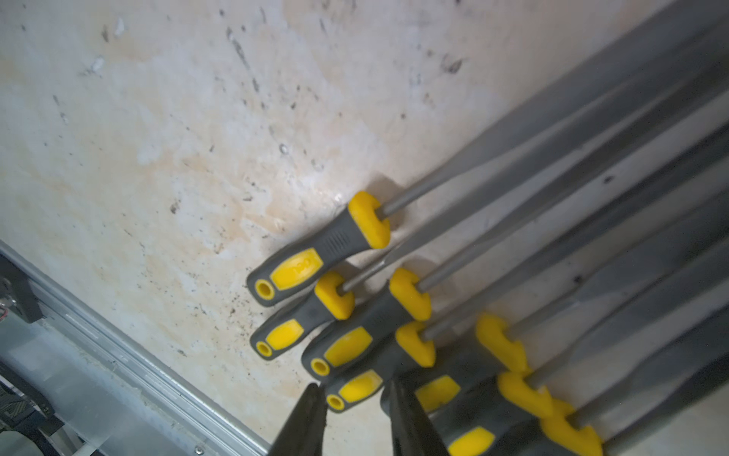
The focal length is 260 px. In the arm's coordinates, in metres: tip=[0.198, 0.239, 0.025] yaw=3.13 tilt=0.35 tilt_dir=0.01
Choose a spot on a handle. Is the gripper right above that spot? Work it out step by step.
Handle: pixel (361, 386)
Going straight down, the gripper lands at: (361, 383)
Offset right in the picture ~ 0.002 m
Offset up in the picture ~ 0.006 m
Picture right, in the arm's axes = (cos(yaw), sin(yaw)) = (cos(3.13), sin(3.13)) = (-1.000, 0.012)
Picture up, in the arm's axes = (-sin(yaw), cos(yaw)) = (-0.012, -1.000)
Move = offset right * picture right + offset up * picture up = 0.002 * (-1.000, 0.012) + 0.006 * (-0.012, -1.000) = (-0.002, -0.006) m
Target = tip + move = (0.198, 0.239) + (-0.002, -0.006) = (0.196, 0.233) m
Length of the move = sqrt((-0.002)**2 + (-0.006)**2) = 0.006 m
Lined up (within 0.02 m)? 0.006 < 0.02, so yes
